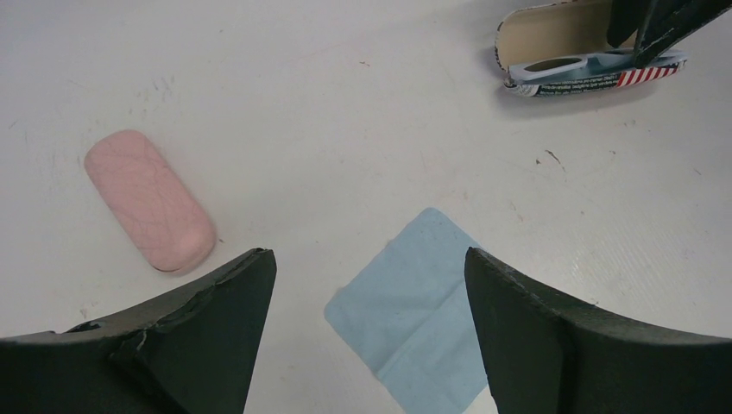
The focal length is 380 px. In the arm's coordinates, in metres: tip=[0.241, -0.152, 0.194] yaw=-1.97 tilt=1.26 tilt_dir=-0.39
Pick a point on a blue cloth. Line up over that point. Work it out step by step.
Blue cloth: pixel (400, 316)
Going straight down, the gripper lands at: (377, 310)
Gap right in the image ≈ 0.019 m
Gap up in the image ≈ -0.005 m
Image right, in the arm's axes = (cos(yaw), sin(yaw)) = (cos(-1.97), sin(-1.97)) = (-0.389, -0.921)
Image up, in the arm's axes = (-sin(yaw), cos(yaw)) = (0.921, -0.389)
Move = gap right × image right + gap up × image up = 0.019 × (-0.389, -0.921) + (-0.005) × (0.921, -0.389) = (-0.012, -0.016) m
New position = tip + move = (0.241, -0.152) + (-0.012, -0.016) = (0.229, -0.168) m
Length of the move = √((-0.012)² + (-0.016)²) = 0.02000 m
Lined up to begin with (within 0.02 m)? 0.02000 ≥ 0.02, so no
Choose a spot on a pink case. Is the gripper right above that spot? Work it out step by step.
Pink case: pixel (163, 220)
Going straight down, the gripper lands at: (377, 310)
Gap right in the image ≈ -0.183 m
Gap up in the image ≈ 0.071 m
Image right, in the arm's axes = (cos(yaw), sin(yaw)) = (cos(-1.97), sin(-1.97)) = (-0.389, -0.921)
Image up, in the arm's axes = (-sin(yaw), cos(yaw)) = (0.921, -0.389)
Move = gap right × image right + gap up × image up = -0.183 × (-0.389, -0.921) + 0.071 × (0.921, -0.389) = (0.137, 0.141) m
New position = tip + move = (0.241, -0.152) + (0.137, 0.141) = (0.378, -0.011) m
Length of the move = √(0.137² + 0.141²) = 0.197 m
Lined up (within 0.02 m)? 0.197 ≥ 0.02, so no
